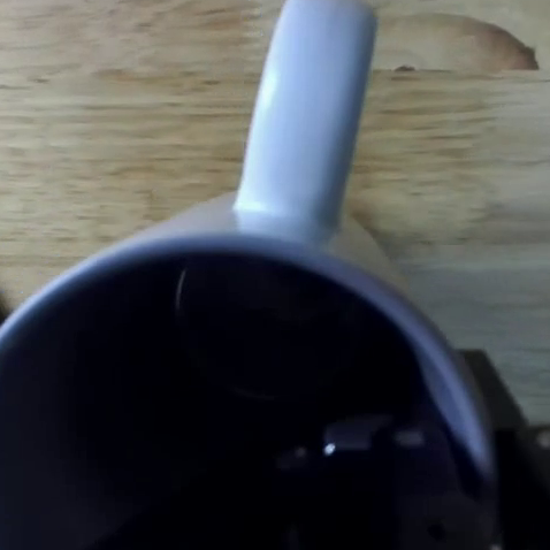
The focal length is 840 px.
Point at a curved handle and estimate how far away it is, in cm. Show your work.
Location: (319, 59)
Edges: (257, 100), (358, 121)
Apparent size = √((358 - 257)² + (121 - 100)²) = 103 px
True size ≈ 1.7 cm
Depth = focal length · true size / apparent size = 840 · 1.7 / 103 = 13.9 cm
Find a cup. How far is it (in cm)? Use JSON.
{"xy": [237, 329], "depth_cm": 24.3}
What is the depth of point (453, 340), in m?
0.268
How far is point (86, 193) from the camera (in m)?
0.260
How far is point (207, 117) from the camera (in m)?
0.251
